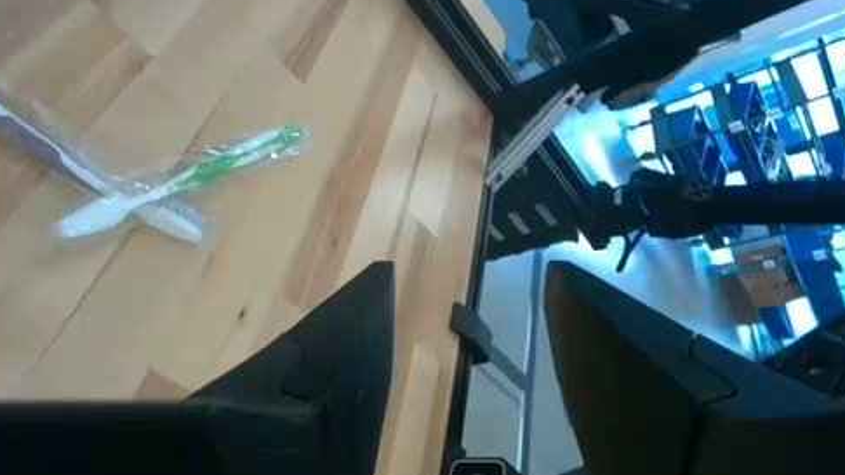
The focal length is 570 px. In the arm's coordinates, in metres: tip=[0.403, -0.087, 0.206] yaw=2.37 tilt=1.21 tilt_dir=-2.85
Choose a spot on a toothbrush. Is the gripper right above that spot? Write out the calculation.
Toothbrush: pixel (105, 211)
Spot straight below the gripper: (20, 423)
Gap right in the image ≈ -0.002 m
Gap up in the image ≈ 0.094 m
Image right, in the arm's axes = (cos(yaw), sin(yaw)) = (cos(2.37), sin(2.37)) = (-0.717, 0.697)
Image up, in the arm's axes = (-sin(yaw), cos(yaw)) = (-0.697, -0.717)
Move = gap right * image right + gap up * image up = -0.002 * (-0.717, 0.697) + 0.094 * (-0.697, -0.717) = (-0.064, -0.069) m
Target = tip + move = (0.403, -0.087) + (-0.064, -0.069) = (0.339, -0.156) m
Length of the move = sqrt((-0.064)^2 + (-0.069)^2) = 0.094 m
Lined up (within 0.02 m)? 0.094 >= 0.02, so no
